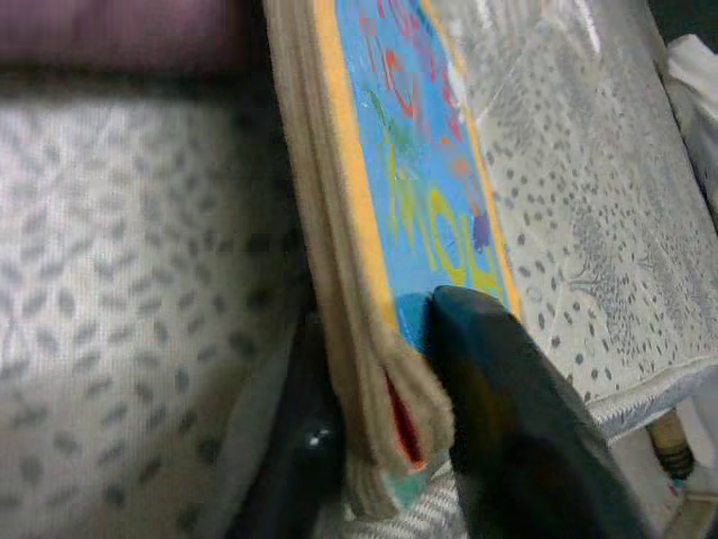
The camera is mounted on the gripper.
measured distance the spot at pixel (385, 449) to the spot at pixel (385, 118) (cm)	7.4
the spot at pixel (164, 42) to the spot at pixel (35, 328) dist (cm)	5.6
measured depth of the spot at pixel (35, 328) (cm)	7.5
